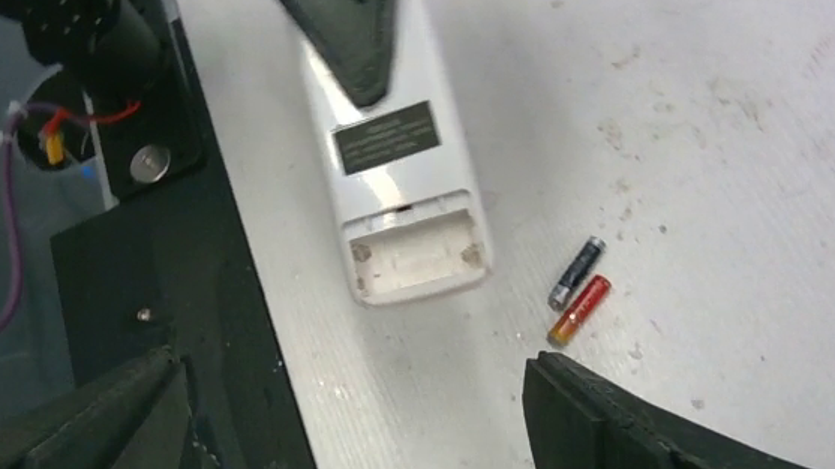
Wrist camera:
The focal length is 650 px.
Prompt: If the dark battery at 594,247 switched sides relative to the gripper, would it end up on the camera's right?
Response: no

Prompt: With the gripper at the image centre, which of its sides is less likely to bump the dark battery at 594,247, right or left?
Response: left

